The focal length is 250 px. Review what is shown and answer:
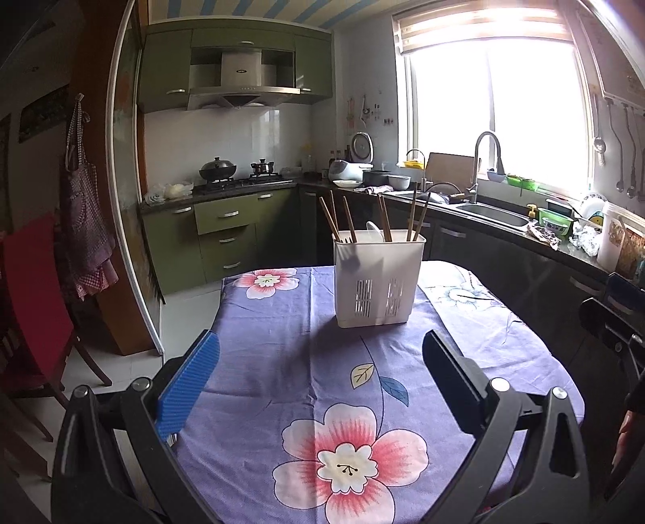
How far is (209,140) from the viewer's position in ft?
6.425

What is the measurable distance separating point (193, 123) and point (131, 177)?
882mm

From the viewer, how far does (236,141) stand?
82.85 inches

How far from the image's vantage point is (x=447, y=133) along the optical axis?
1.460 meters

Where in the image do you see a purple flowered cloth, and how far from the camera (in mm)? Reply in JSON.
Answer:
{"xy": [323, 371], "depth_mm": 339}

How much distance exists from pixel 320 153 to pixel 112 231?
209.8 centimetres

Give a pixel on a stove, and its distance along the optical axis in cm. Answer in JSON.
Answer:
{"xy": [242, 181], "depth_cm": 193.4}

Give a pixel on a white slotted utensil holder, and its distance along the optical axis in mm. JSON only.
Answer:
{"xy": [377, 278], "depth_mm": 388}

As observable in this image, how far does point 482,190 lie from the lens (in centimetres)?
124.0

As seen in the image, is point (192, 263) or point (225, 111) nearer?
point (192, 263)

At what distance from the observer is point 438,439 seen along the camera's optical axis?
0.217m

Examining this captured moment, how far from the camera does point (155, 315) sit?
139.3cm

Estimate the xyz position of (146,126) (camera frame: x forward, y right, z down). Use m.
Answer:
(1.575, -1.570, -1.243)

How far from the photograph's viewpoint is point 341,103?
2034 millimetres

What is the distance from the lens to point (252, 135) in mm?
2172

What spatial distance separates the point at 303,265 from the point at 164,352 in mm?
1446

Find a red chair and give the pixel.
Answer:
[32, 306]

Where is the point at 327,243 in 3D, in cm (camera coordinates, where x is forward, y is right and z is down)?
(186.6, 5.7, -15.4)

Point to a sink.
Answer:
(492, 214)

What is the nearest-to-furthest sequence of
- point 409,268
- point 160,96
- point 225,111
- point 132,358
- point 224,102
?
point 409,268
point 132,358
point 160,96
point 224,102
point 225,111

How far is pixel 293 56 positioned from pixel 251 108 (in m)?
0.684

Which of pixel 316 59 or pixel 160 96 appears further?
pixel 316 59

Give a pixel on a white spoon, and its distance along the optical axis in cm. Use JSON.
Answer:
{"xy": [375, 231], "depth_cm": 41.3}
